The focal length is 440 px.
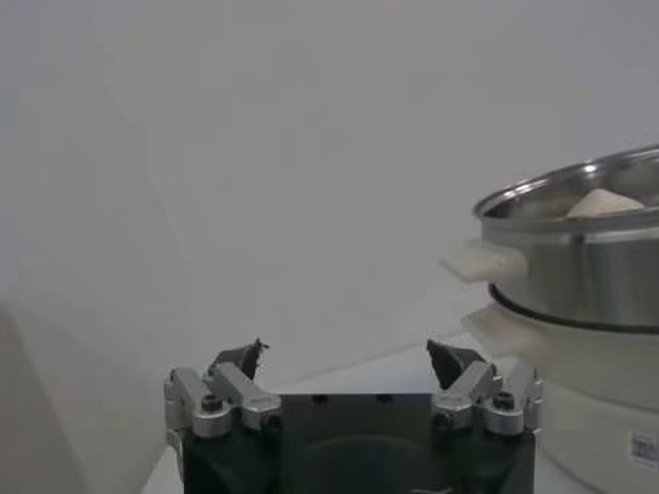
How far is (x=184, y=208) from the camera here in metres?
0.627

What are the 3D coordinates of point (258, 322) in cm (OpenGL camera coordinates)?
(-10.8, -11.4, -66.5)

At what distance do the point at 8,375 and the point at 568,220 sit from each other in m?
0.787

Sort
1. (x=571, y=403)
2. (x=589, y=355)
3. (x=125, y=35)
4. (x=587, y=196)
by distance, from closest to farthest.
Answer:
1. (x=589, y=355)
2. (x=571, y=403)
3. (x=587, y=196)
4. (x=125, y=35)

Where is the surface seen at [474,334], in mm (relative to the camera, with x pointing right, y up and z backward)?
(122, -74, -374)

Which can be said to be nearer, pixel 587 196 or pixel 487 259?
pixel 487 259

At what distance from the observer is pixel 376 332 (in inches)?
26.59

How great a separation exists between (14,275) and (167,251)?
23.1 cm

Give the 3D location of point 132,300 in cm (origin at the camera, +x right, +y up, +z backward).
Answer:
(-29.4, -7.9, -65.1)

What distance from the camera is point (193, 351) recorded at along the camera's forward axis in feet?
2.200

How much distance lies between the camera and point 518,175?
0.641 metres

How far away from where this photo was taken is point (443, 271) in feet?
2.171

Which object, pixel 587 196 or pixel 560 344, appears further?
pixel 587 196

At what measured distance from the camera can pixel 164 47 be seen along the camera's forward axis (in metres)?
0.583

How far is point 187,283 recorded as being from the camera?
64.9 cm

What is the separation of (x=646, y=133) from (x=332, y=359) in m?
0.560

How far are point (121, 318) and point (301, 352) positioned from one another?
0.276 meters

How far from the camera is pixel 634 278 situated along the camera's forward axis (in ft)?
0.845

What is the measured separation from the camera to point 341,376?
2.125 ft

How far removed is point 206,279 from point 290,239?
13.9cm

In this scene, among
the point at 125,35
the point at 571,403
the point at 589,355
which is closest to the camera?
the point at 589,355

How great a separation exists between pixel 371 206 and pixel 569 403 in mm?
376

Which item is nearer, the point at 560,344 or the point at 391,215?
the point at 560,344
